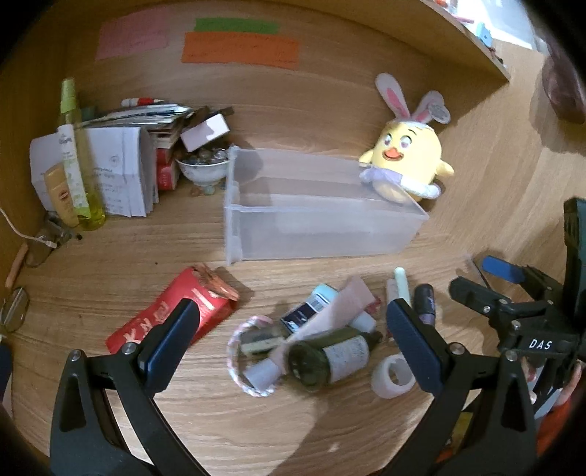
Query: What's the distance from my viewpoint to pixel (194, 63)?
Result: approximately 0.273 m
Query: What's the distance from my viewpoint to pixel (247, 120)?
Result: approximately 0.375 m
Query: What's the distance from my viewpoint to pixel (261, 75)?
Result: approximately 0.324 m
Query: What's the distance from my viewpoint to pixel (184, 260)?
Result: approximately 0.234 m
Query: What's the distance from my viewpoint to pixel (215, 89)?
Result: approximately 0.319 m
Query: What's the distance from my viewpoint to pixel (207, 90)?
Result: approximately 0.316 m
